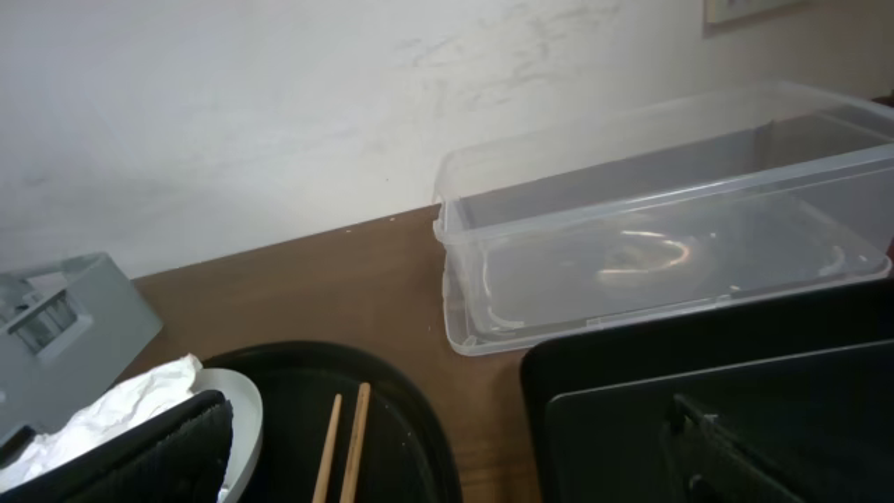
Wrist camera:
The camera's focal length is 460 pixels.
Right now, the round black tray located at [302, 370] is 0.32 meters from the gripper tips.
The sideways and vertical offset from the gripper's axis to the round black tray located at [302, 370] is 0.12 meters to the left and 0.18 meters down.
